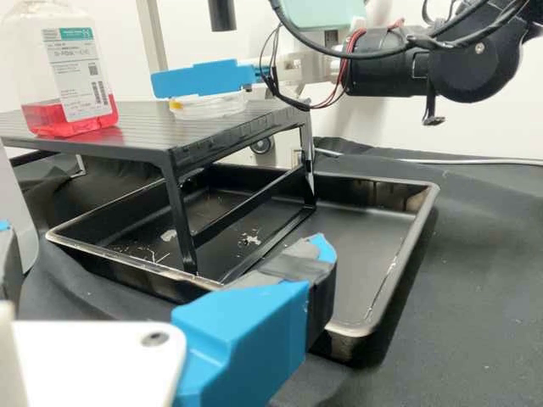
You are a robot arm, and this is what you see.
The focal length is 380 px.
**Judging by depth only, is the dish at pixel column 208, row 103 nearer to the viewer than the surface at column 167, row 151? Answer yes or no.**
No.

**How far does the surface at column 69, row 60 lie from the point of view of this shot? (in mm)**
372 mm.

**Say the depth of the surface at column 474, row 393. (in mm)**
248 mm.

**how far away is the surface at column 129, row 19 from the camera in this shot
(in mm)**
947 mm.

